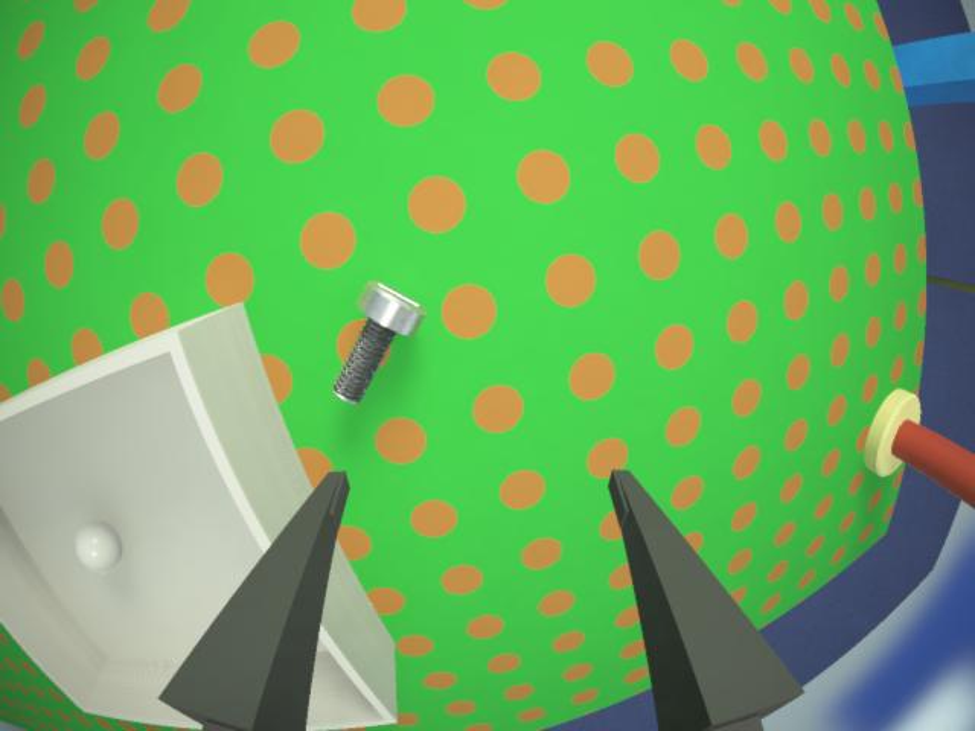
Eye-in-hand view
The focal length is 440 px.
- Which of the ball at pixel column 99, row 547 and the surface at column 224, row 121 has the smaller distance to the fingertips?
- the surface at column 224, row 121
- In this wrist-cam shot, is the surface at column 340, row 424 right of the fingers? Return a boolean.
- false
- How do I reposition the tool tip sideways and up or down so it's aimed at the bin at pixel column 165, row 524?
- left: 200 millimetres and down: 109 millimetres
